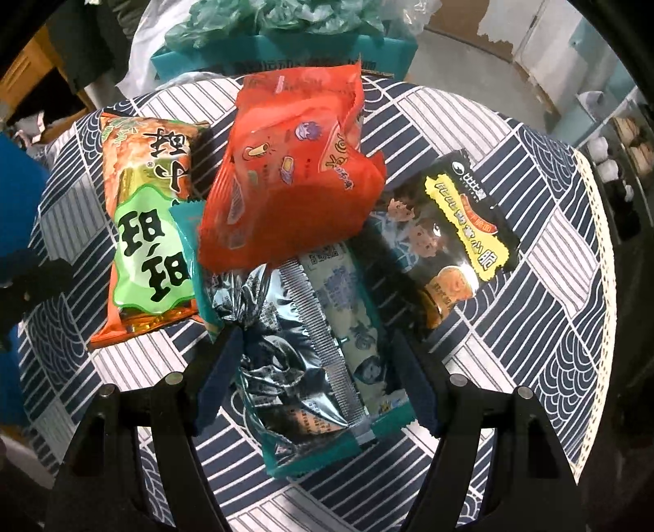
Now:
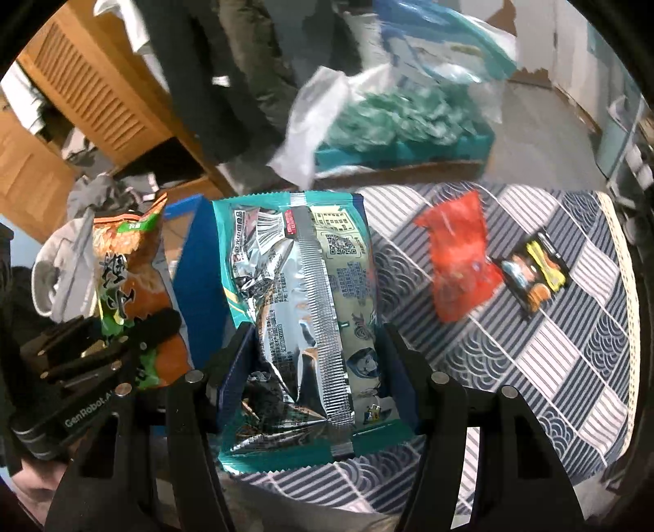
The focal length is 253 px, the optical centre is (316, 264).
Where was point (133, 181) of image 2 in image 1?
[23, 124]
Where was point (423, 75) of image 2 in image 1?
out of view
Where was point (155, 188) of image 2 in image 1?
[42, 128]
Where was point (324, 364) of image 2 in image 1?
moved
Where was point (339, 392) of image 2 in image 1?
moved
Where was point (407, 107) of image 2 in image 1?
out of view
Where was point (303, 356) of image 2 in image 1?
moved
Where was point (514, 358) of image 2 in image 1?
hidden
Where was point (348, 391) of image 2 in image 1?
moved
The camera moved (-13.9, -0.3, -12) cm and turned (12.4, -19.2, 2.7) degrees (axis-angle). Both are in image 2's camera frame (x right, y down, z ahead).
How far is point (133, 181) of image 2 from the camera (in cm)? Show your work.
Match in image 1: (23, 124)
Lens distortion: too large to triangulate
Depth by eye ~ 84.6 cm
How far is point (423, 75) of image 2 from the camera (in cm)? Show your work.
Match in image 1: out of view, so can't triangulate
Depth by eye ~ 29.3 cm
